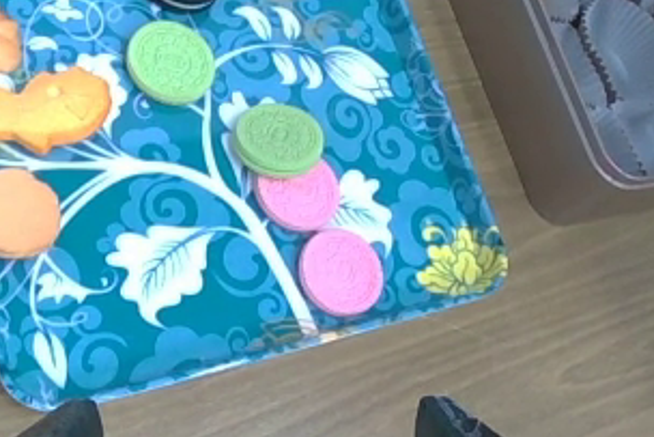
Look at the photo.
Looking at the gripper camera image, is the green cookie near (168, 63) wider than 9.2 cm? (Y/N)
N
To get to the teal floral tray near (164, 285), what vertical direction in the photo does the green cookie need to move in?
down
